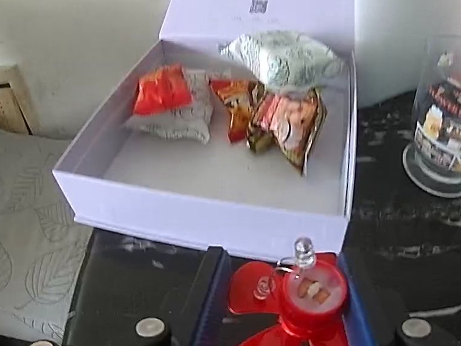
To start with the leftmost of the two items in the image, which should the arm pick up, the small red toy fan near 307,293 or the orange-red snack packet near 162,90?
The orange-red snack packet.
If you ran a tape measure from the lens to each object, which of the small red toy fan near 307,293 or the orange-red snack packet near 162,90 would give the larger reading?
The orange-red snack packet.
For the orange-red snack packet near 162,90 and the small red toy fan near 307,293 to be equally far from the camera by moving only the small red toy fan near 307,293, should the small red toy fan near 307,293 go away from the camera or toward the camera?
Away from the camera.
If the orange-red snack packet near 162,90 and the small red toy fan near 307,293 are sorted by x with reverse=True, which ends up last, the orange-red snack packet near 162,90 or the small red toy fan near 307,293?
The orange-red snack packet.
